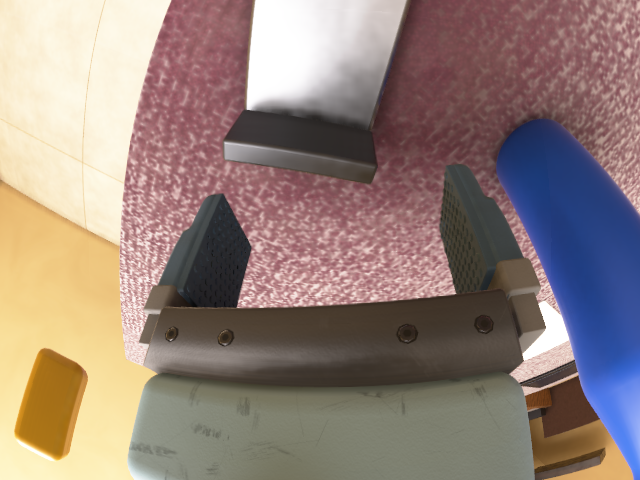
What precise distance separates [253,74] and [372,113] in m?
0.06

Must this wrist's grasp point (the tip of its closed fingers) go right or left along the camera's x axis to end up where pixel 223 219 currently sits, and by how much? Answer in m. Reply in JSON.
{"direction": "left", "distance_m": 0.050}

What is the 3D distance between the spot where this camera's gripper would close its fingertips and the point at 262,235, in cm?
11.7

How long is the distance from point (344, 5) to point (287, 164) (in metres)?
0.08

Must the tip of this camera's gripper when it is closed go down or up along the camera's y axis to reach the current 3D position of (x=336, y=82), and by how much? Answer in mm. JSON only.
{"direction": "up", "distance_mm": 63}

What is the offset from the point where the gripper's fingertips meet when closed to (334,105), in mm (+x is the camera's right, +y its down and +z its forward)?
(0, -55, 8)

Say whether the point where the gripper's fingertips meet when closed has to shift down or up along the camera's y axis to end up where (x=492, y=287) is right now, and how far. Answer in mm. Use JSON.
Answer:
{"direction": "down", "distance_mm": 27}

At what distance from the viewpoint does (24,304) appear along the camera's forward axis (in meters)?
0.95

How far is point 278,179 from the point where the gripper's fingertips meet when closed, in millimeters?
75

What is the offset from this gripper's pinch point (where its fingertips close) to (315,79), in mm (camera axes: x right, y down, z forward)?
(-9, -64, -2)

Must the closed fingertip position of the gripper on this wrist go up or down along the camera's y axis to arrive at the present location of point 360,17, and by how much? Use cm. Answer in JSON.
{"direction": "up", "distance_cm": 8.5}

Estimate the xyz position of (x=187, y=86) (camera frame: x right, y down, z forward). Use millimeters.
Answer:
(-76, -88, 142)

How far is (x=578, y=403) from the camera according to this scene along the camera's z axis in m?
1.23

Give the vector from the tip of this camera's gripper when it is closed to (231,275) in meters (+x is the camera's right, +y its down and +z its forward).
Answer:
(-0.046, 0.029, -0.005)

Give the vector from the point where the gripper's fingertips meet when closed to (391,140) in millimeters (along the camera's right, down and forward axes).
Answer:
(35, -45, 33)

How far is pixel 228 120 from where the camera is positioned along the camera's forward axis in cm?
15.9

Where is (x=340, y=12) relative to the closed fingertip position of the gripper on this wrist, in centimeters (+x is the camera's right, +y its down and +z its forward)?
(0.2, -8.7, -2.8)

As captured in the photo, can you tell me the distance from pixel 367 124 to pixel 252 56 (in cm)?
6.8

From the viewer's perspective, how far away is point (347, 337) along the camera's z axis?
6.2 centimetres

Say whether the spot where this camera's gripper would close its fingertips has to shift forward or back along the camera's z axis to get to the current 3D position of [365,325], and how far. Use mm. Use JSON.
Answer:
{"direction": "back", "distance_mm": 67}
